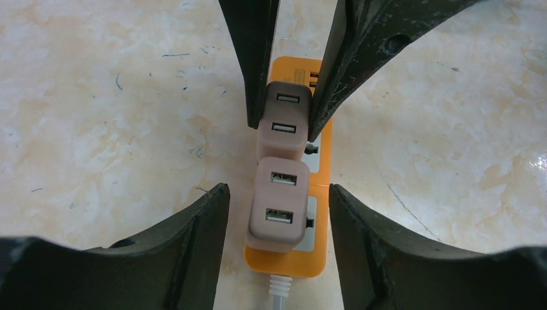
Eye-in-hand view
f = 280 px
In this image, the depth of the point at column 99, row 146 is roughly 21.7 centimeters.
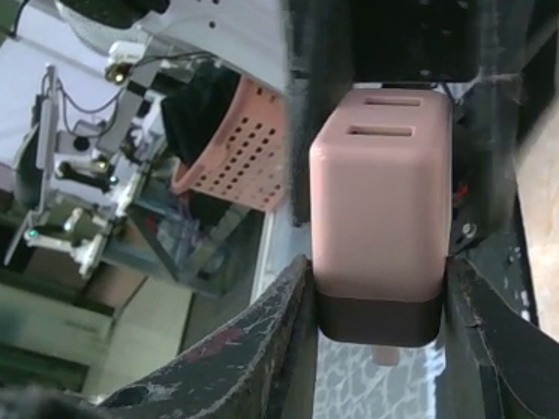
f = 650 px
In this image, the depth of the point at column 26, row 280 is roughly 522.7 centimeters.
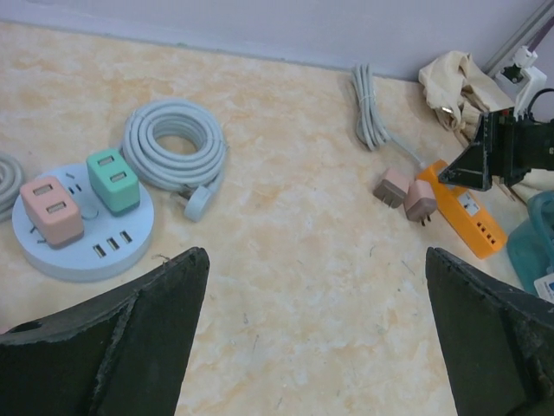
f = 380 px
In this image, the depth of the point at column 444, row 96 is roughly 64.1 centimeters.
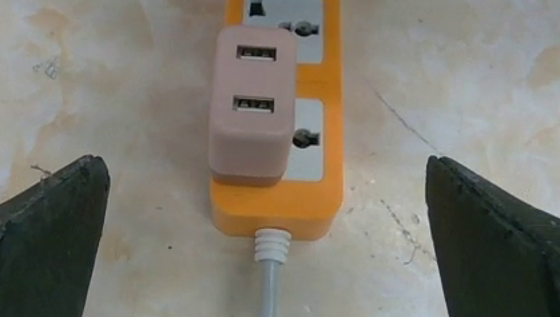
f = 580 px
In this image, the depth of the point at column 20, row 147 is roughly 24.2 centimeters.
